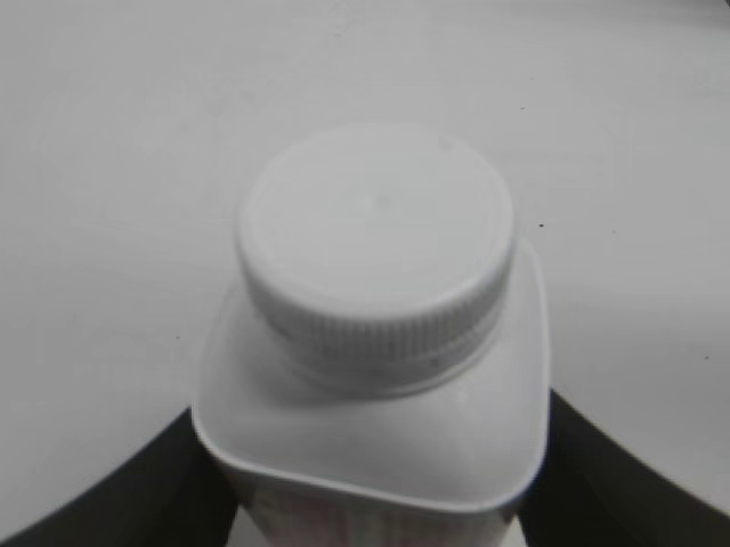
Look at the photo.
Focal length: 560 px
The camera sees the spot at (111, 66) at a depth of 0.26 meters.
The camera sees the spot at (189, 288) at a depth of 0.19 meters.
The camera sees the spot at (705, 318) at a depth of 0.18 meters.
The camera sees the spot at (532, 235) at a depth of 0.20 meters.
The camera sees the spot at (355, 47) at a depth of 0.27 meters.
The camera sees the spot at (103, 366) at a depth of 0.18 meters.
